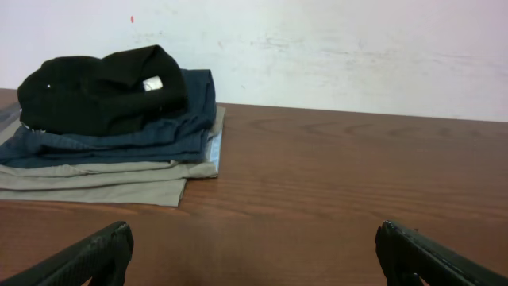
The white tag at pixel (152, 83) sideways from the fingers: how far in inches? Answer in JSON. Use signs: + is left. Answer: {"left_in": 6.6}
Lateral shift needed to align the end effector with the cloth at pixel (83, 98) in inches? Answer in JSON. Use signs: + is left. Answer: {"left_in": 9.6}
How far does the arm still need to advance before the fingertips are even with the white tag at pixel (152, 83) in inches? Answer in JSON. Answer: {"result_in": 13.7}
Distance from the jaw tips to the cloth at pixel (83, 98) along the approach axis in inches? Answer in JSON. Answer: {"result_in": 11.1}
